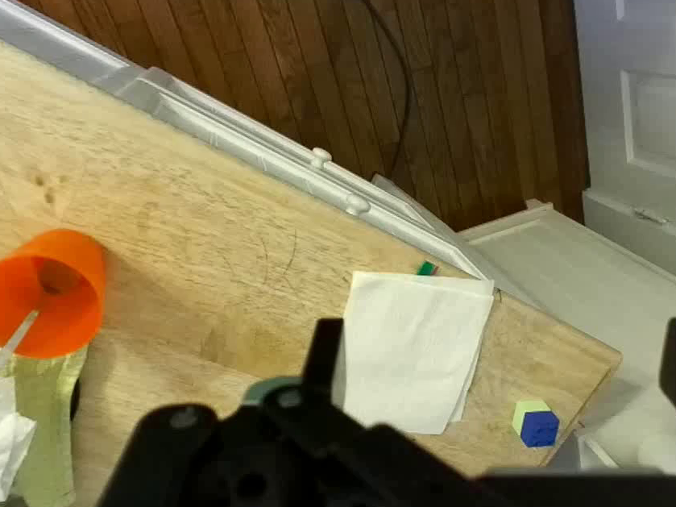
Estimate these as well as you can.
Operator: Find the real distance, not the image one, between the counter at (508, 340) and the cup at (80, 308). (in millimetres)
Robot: 393 millimetres.
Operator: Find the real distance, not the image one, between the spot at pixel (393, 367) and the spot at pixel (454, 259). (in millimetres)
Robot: 124 millimetres.
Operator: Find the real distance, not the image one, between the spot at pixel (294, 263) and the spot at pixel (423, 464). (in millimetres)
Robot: 434 millimetres.
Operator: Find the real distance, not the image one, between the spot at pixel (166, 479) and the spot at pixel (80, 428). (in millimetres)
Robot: 496 millimetres.
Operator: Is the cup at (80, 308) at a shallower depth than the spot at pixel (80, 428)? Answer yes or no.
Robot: Yes.
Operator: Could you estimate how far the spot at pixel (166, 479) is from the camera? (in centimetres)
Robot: 9.4 centimetres.
